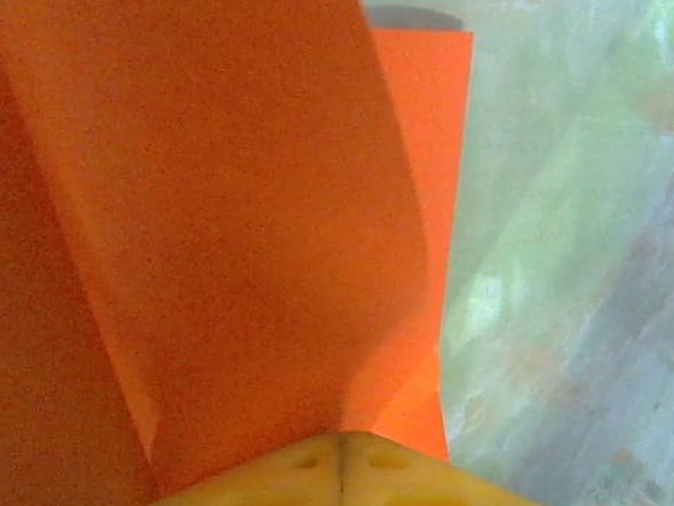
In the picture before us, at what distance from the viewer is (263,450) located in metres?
0.080

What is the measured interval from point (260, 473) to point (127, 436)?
19 mm

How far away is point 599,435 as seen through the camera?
0.203 metres

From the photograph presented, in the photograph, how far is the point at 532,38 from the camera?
10.3 centimetres

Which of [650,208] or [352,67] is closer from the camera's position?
[352,67]

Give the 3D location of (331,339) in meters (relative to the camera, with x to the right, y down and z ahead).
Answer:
(-0.001, 0.012, 0.081)

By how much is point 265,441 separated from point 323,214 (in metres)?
0.033

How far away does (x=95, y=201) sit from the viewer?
5.5cm

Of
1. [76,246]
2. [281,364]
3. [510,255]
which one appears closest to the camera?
[76,246]

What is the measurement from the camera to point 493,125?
0.333 feet

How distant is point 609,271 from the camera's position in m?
0.164

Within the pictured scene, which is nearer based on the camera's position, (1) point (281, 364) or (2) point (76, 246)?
(2) point (76, 246)

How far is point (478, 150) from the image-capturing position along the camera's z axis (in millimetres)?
100

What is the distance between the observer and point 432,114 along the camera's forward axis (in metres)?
0.087

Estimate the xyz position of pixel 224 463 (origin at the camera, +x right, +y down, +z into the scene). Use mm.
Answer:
(-15, 28, 76)

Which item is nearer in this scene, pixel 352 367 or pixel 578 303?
pixel 352 367

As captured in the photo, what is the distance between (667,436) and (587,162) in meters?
0.225

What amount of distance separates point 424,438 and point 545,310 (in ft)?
0.160

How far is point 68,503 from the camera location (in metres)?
0.063

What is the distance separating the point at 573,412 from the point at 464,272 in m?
0.095

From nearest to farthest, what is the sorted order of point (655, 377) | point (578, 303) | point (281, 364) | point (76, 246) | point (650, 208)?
point (76, 246) < point (281, 364) < point (578, 303) < point (650, 208) < point (655, 377)

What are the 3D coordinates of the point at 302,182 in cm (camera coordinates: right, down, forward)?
(-0.4, -0.9, 6.9)

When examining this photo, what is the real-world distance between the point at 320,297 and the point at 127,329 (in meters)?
0.026
